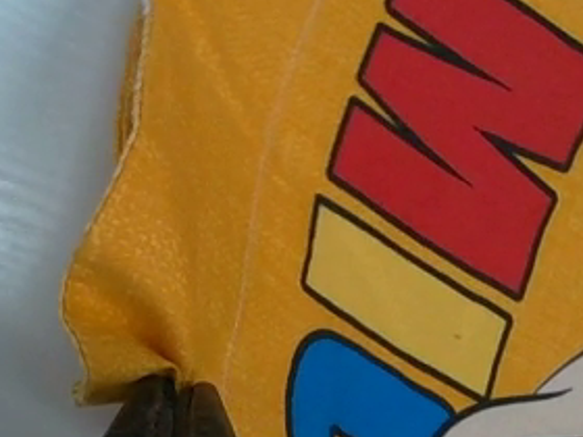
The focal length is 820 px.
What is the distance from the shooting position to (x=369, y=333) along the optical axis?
8.48 inches

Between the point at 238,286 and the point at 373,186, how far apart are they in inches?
1.83

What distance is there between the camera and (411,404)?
0.218m

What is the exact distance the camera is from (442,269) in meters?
0.225

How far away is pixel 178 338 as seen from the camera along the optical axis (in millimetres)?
165

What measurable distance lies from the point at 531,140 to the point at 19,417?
0.517ft

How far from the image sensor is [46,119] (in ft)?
0.633

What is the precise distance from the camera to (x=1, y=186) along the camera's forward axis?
0.187 m

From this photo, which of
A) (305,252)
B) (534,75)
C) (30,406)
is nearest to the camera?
(30,406)

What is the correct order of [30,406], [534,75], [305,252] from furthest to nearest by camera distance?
[534,75]
[305,252]
[30,406]

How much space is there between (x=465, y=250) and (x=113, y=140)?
99 mm

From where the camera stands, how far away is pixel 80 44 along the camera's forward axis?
0.651 ft

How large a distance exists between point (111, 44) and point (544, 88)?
0.122 m

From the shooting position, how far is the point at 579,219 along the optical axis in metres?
0.244

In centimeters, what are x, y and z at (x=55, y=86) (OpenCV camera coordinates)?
(-5.7, -3.1, 19.5)

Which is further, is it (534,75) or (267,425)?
(534,75)

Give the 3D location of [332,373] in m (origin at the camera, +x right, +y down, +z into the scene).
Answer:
(0.010, 0.040, 0.210)

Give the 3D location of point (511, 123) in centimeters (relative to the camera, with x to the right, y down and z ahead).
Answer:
(6.0, -2.6, 23.7)

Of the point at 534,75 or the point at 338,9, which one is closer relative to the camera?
the point at 338,9

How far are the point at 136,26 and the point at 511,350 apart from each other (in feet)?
0.437

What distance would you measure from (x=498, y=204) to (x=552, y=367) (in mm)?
50

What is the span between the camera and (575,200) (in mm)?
244
